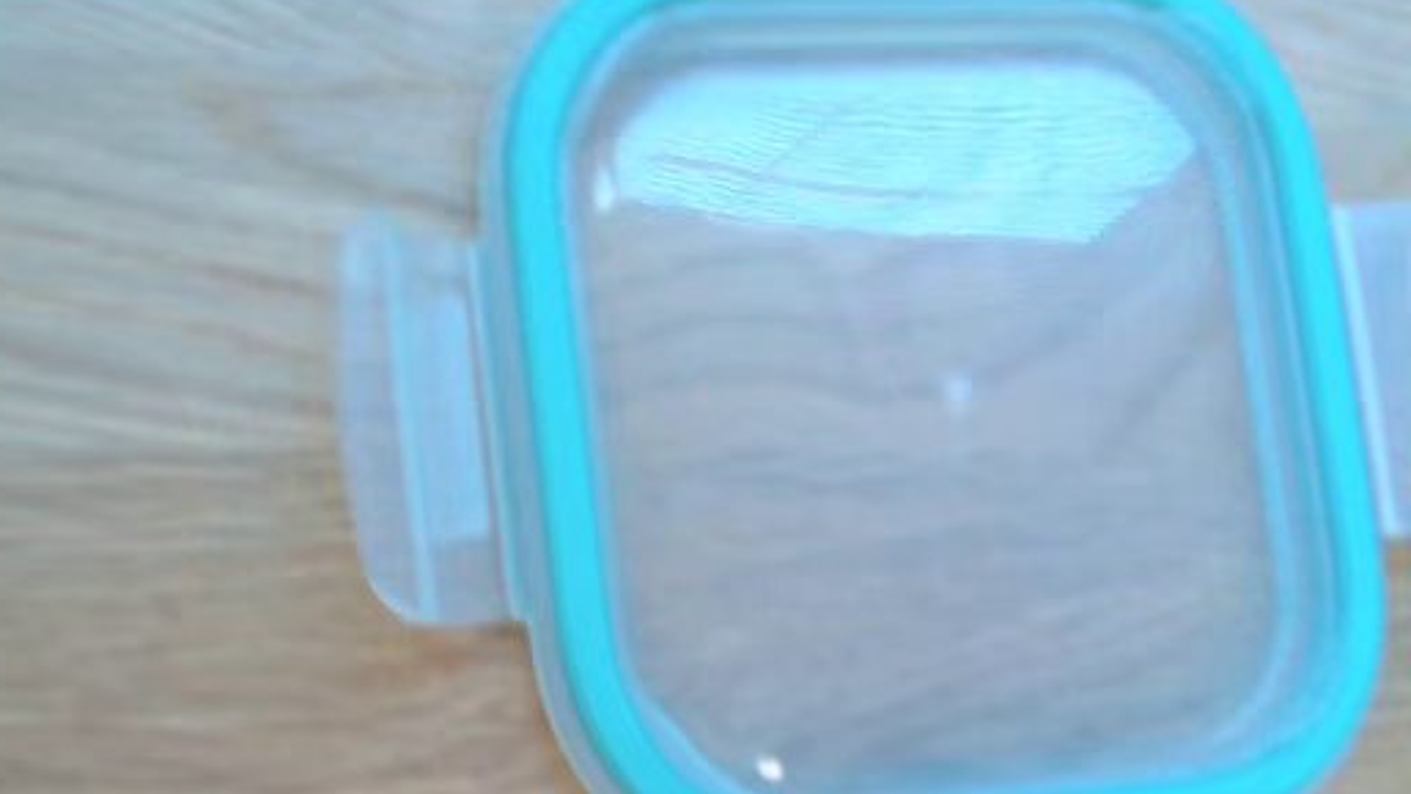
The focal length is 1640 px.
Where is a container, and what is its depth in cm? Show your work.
Pixel: (896, 402)
Edge pixels: (534, 49), (1317, 784)
Span in pixels = sqrt((1317 - 534)**2 + (784 - 49)**2) = 1074 px
Actual span ~ 15.6 cm
Distance = focal length * actual span / span in pixels = 1640 * 15.6 / 1074 = 23.8 cm
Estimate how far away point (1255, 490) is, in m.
0.252
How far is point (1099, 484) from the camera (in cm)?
24.6
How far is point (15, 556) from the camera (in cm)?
20.8
